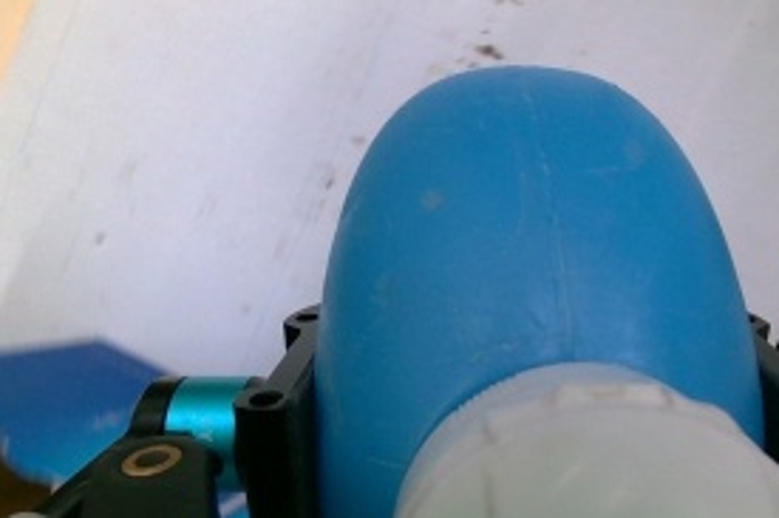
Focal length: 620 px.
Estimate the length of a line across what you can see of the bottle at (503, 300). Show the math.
Real size: about 6.8 cm
Opposite edges: (319, 375), (716, 215)
Apparent size = sqrt((716 - 319)^2 + (375 - 215)^2) = 428 px
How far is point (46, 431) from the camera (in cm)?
25.2
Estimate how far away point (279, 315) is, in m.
0.382
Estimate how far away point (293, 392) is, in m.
0.091
